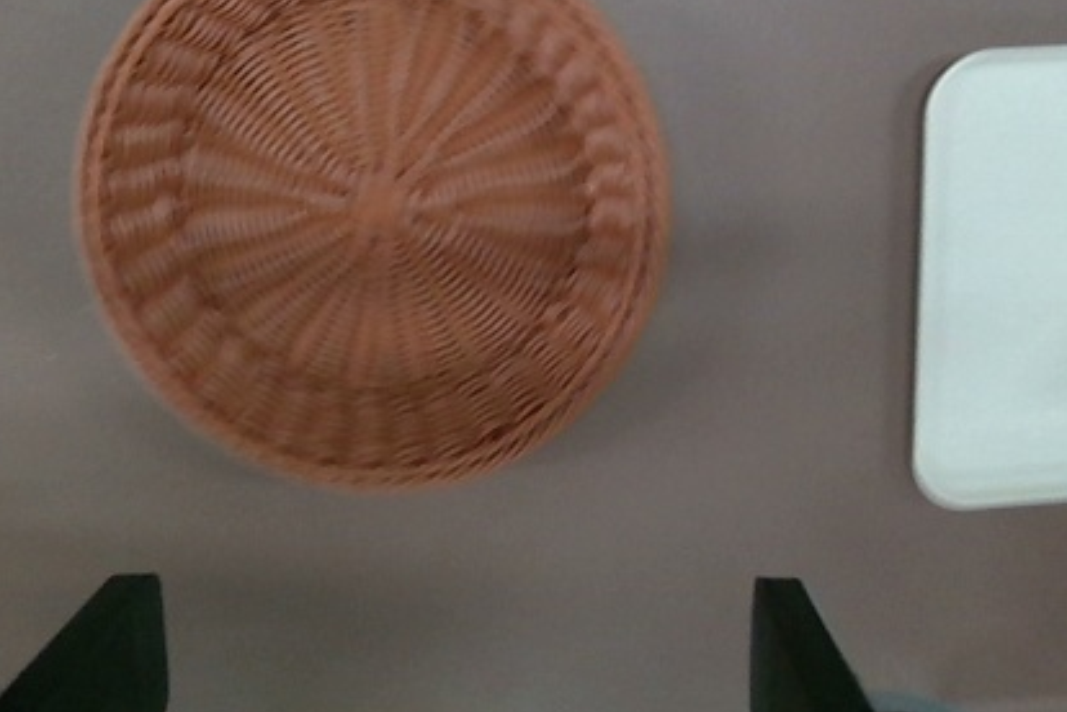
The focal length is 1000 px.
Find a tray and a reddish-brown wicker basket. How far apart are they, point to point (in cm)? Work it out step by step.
Tray: at (1037, 285), depth ≈ 57.4 cm
Reddish-brown wicker basket: at (372, 192), depth ≈ 53.6 cm
Offset across the image ≈ 38.0 cm
Depth offset = 57.4 − 53.6 = 3.8 cm
Total distance = √(offset across the image² + depth offset²) = √(38.0² + 3.8²) = 38.2 cm
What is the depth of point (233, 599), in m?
0.600
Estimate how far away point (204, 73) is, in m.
0.510
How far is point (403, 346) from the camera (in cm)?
55.5
